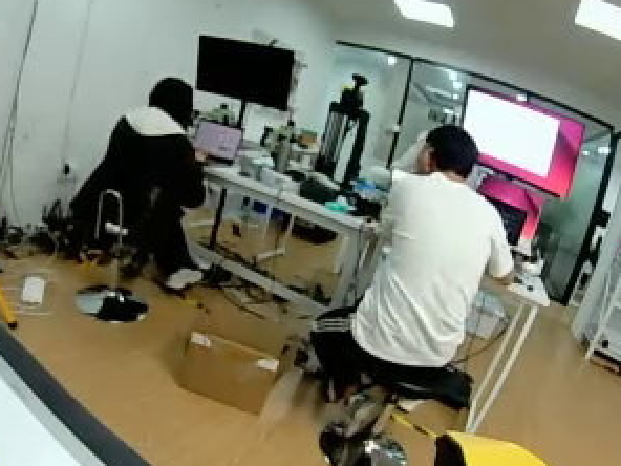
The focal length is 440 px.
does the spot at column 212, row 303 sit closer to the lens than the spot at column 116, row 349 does no
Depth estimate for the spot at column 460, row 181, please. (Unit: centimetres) 150
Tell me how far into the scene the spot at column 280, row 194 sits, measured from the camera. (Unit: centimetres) 196
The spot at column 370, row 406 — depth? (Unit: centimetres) 156
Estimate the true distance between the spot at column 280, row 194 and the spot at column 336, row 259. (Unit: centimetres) 202
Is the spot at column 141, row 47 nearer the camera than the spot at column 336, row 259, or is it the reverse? spot at column 141, row 47
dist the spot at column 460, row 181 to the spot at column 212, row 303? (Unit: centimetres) 151
